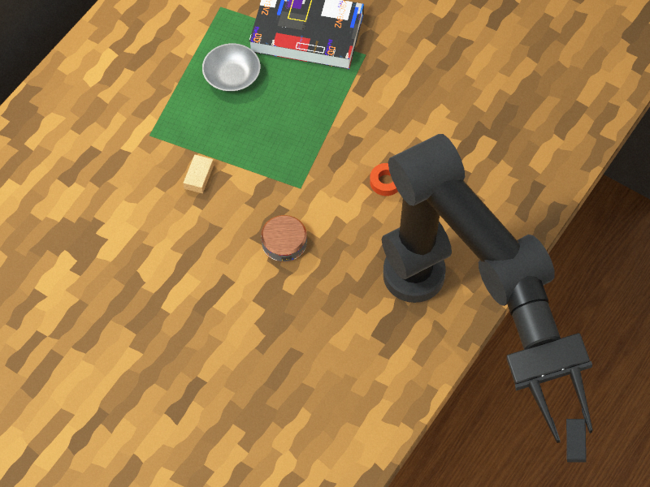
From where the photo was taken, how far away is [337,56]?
310.5 cm

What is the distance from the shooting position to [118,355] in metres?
2.833

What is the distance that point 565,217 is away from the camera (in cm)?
296.4

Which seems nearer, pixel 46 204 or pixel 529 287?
pixel 529 287

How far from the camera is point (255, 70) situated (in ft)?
10.211

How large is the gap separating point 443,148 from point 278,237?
0.488 metres

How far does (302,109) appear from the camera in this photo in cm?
308.6

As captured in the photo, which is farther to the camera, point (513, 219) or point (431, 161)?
point (513, 219)

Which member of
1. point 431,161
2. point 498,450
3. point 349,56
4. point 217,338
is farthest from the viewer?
point 498,450

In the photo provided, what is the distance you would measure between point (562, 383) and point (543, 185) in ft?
3.007

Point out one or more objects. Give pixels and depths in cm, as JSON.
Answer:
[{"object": "box", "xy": [198, 174], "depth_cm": 299.0}, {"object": "book", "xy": [308, 30], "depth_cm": 313.6}]

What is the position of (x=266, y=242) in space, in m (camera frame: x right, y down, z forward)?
(-0.109, -0.002, 2.903)

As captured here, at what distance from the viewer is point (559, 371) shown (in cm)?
252.8

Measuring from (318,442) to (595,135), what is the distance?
0.832m

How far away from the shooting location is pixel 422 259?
2768mm

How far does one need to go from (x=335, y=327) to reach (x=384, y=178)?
1.082ft

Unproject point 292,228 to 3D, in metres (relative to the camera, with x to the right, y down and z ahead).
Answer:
(-0.061, -0.028, 2.917)

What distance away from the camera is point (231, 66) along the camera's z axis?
10.280ft
